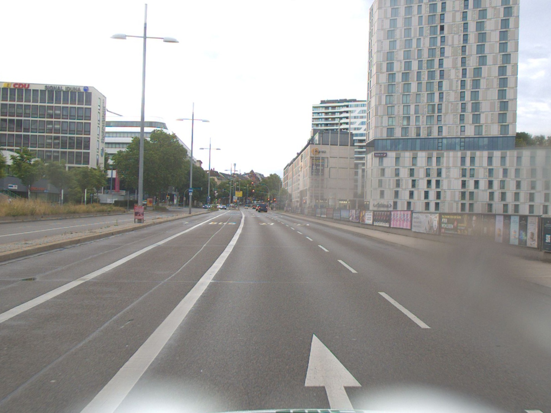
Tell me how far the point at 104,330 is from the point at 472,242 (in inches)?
637

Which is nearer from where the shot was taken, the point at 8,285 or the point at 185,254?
the point at 8,285

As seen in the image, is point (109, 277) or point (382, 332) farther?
point (109, 277)

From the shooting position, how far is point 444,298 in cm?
940

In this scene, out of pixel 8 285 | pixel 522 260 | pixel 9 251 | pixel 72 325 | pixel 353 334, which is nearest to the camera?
pixel 353 334

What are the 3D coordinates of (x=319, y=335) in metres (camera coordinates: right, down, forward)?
(0.52, 1.46, 6.60)

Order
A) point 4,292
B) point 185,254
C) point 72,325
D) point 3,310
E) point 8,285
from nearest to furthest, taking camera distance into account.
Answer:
point 72,325 < point 3,310 < point 4,292 < point 8,285 < point 185,254

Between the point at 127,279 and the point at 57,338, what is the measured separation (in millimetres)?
4991

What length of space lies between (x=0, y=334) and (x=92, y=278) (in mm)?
5052

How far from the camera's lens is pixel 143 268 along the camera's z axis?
13363mm

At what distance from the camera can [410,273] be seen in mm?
12679

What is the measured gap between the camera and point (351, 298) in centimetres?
937

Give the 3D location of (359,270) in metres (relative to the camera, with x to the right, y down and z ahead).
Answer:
(2.02, 1.46, 13.27)

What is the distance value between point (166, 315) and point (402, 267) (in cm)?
780

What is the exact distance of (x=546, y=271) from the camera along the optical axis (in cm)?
1220

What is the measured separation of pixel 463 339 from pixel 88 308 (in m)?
5.29

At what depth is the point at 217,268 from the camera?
13385 millimetres

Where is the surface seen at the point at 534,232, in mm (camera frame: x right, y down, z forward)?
(7414, 709, 15721)

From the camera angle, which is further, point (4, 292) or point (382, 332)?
point (4, 292)

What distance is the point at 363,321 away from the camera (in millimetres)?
7388

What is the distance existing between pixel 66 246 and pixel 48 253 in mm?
2373

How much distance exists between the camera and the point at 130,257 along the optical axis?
16.0 metres

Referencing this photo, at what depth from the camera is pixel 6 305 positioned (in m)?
8.47
